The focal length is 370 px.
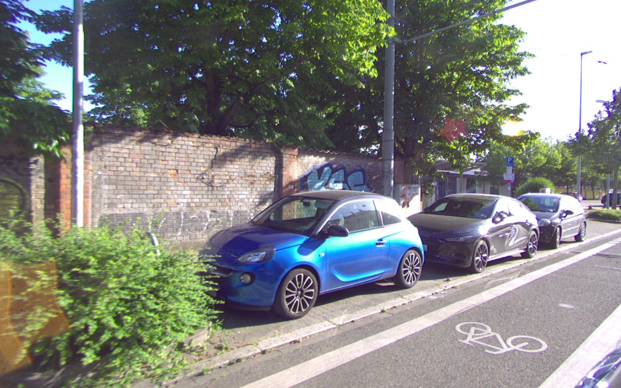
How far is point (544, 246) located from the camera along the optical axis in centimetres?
1069

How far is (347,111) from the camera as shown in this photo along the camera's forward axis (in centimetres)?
1624

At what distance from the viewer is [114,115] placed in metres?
24.4

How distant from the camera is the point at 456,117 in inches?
475

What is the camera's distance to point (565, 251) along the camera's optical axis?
9982mm

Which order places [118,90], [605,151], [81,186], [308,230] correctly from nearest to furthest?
[308,230]
[81,186]
[118,90]
[605,151]

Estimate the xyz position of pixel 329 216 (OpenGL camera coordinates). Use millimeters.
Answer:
(253, -284, -4994)

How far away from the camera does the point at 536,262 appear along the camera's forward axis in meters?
8.27

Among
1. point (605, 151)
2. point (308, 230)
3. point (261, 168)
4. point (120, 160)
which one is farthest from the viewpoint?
point (605, 151)

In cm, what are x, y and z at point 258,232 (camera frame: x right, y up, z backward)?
(-66, -47, -473)

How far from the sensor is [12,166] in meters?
5.41

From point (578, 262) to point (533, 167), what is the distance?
54787 millimetres

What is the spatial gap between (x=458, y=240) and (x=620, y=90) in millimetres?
19603

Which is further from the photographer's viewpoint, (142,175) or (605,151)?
(605,151)

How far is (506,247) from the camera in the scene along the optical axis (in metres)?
8.03

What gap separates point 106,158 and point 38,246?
3457 millimetres

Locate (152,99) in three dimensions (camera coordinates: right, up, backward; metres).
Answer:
(-4.56, 2.61, -10.57)

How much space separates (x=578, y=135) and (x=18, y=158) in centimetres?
2503

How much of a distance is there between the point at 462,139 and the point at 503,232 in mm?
7977

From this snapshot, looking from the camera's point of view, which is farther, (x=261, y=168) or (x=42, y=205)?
(x=261, y=168)

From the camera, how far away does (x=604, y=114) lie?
2258 centimetres

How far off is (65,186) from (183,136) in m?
2.23

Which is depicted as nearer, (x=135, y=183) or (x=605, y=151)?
(x=135, y=183)
